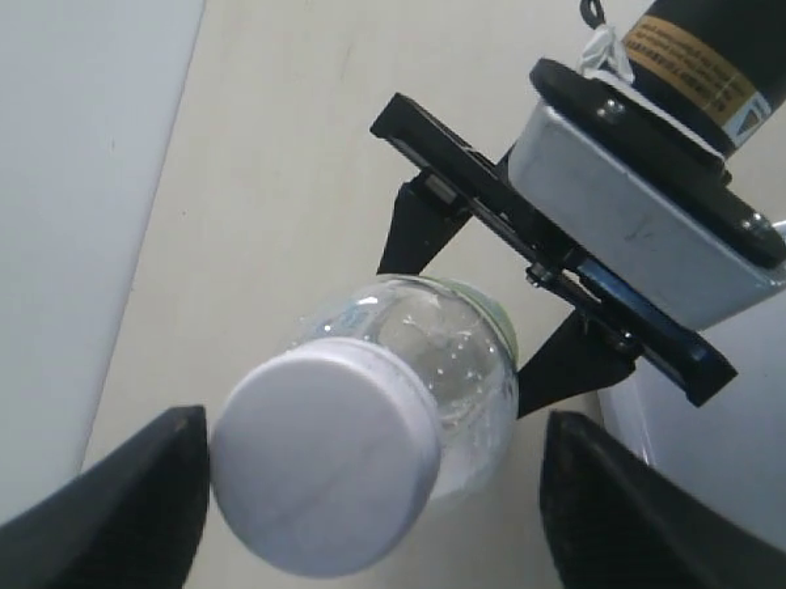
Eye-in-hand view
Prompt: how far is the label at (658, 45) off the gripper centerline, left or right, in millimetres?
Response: Right 89 millimetres.

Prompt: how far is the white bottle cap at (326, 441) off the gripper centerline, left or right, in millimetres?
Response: Left 9 millimetres.

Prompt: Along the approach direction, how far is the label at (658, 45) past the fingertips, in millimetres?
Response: 122 millimetres.

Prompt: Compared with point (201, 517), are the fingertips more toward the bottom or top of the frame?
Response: Top.

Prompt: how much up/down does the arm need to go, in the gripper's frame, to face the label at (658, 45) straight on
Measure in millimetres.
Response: Up 71 millimetres.

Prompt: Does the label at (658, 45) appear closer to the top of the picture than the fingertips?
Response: Yes.

